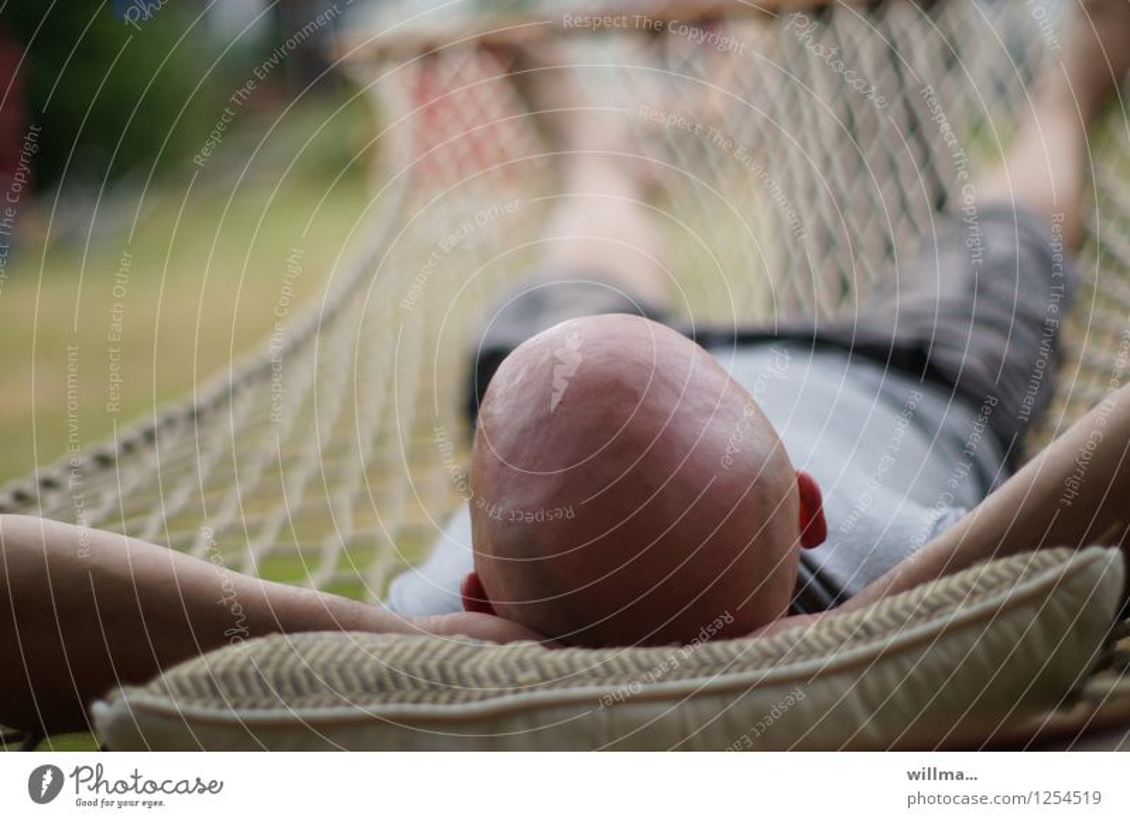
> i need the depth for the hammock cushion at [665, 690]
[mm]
953 millimetres
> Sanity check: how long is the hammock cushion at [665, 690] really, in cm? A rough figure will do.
52 centimetres
